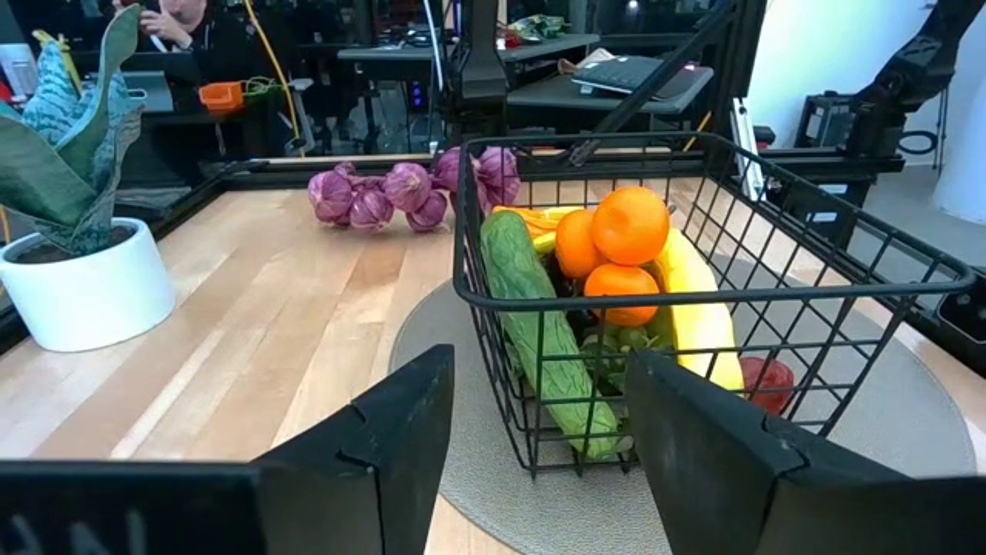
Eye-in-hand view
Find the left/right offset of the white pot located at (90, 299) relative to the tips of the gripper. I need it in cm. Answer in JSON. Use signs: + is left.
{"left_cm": 31.4}
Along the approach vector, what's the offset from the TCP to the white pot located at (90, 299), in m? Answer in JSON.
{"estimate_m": 0.243}
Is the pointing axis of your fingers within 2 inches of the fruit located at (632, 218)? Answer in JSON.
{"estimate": false}
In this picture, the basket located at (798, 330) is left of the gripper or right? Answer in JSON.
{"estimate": "right"}
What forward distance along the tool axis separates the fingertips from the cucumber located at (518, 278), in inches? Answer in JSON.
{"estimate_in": 7.5}
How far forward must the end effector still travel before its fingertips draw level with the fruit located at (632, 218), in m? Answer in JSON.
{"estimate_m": 0.186}
